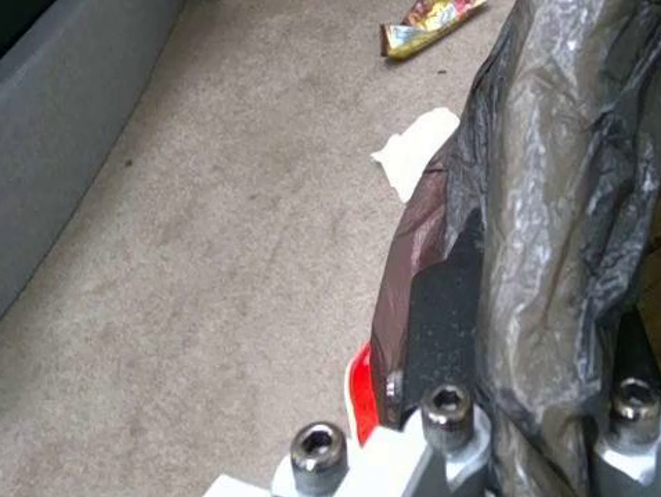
**Question:** I wonder if point (314, 324) is further away from the camera than point (38, 110).
**Answer:** No

**Question:** Find the distance between point (85, 224) and the camera.
**Answer:** Somewhere near 932 mm.

**Question:** Please tell me the depth of point (255, 456) as seen from the camera.
**Answer:** It's about 638 mm away.

**Question:** How far does point (173, 421) lie from the point of view of this shot?
**Answer:** Its depth is about 693 mm.

**Question:** Is point (132, 7) less than 600 mm away from where the picture was taken?
**Answer:** No

